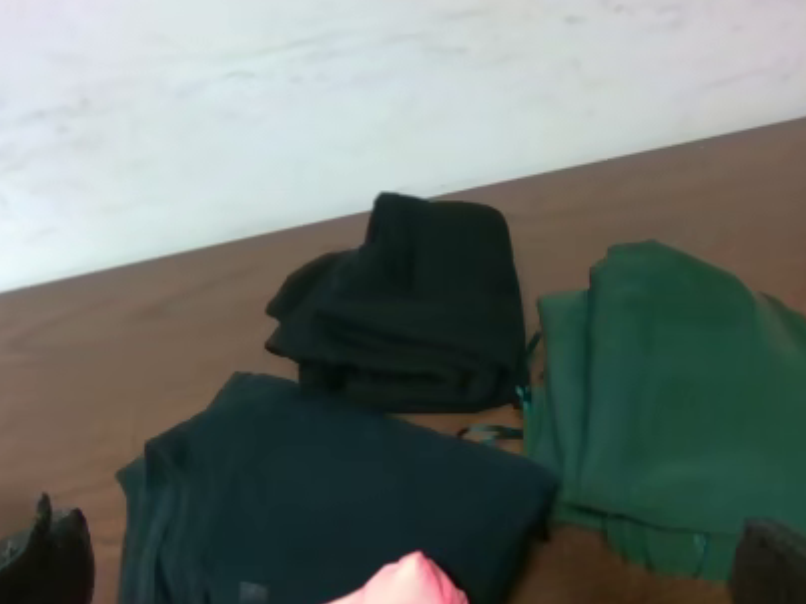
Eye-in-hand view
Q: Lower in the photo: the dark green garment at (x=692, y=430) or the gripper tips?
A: The gripper tips.
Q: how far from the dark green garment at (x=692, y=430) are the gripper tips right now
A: Approximately 20.3 centimetres.
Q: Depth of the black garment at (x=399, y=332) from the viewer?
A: Approximately 34.3 centimetres.
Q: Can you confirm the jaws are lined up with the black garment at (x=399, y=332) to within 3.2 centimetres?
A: Nope
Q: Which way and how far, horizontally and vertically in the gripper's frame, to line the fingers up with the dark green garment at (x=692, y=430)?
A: 11.4 centimetres to the right and 7.5 centimetres down.
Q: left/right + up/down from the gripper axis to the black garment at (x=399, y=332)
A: 0.6 centimetres to the left and 7.3 centimetres down.
